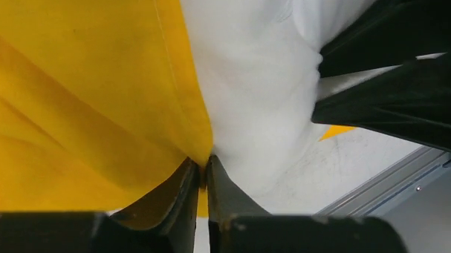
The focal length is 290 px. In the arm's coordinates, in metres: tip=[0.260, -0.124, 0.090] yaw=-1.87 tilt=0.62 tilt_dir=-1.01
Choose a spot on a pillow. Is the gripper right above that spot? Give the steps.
Pillow: at (253, 58)
Going straight down, the gripper lands at: (164, 109)
Error right in the image: about 0.023 m
Error up in the image: about 0.051 m
Image right, in the arm's axes = (cos(yaw), sin(yaw)) = (cos(-1.87), sin(-1.87)) = (-0.295, -0.956)
Image up, in the arm's axes = (-sin(yaw), cos(yaw)) = (0.956, -0.295)
Move = error right * image right + error up * image up = 0.023 * (-0.295, -0.956) + 0.051 * (0.956, -0.295) = (0.042, -0.037) m
Goal = tip + move = (0.260, -0.124) + (0.042, -0.037) = (0.302, -0.161) m
Length of the move = sqrt(0.042^2 + (-0.037)^2) = 0.056 m
Lined up (within 0.02 m)? 0.056 >= 0.02, so no
